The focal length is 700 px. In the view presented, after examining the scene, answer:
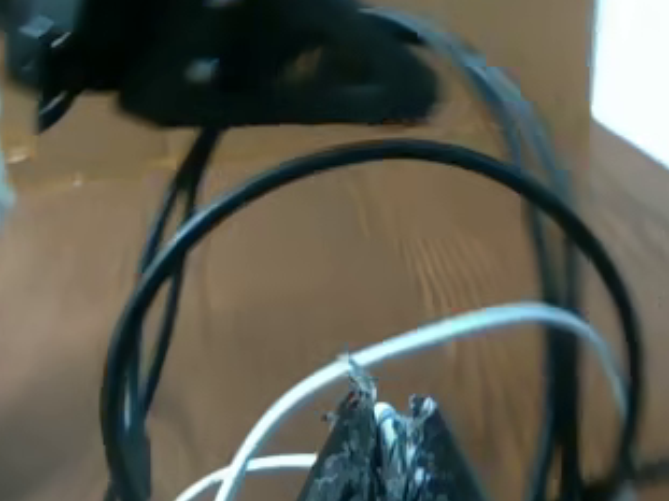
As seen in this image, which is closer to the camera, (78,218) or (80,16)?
(80,16)

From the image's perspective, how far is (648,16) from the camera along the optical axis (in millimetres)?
800

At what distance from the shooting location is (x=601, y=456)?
430 millimetres

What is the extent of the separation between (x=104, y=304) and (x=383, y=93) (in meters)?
0.529

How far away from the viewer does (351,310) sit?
1.987 ft

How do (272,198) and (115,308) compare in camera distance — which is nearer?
(115,308)

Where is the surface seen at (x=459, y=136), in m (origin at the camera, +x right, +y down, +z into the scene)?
(0.175, -0.159, 0.956)

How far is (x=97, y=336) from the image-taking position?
0.612 m

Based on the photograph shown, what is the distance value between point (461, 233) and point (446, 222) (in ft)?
0.095

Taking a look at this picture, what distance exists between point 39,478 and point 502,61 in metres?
0.753

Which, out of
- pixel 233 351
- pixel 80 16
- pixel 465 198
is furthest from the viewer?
pixel 465 198

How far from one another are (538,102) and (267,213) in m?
0.443

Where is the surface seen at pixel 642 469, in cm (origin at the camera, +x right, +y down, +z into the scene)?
(18.5, 13.2, 41.5)

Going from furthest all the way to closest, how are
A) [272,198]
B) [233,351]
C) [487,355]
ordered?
[272,198], [233,351], [487,355]

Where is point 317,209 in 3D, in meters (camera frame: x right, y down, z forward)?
(-0.018, -0.047, 0.795)

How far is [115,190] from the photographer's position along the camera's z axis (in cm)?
91.4

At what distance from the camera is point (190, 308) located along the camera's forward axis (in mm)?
635

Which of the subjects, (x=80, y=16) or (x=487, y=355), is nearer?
(x=80, y=16)

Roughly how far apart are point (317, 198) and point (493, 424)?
416 mm

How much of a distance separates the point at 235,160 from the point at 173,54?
77.4cm

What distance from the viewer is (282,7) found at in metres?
0.185

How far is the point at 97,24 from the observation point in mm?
180

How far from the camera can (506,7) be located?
909mm
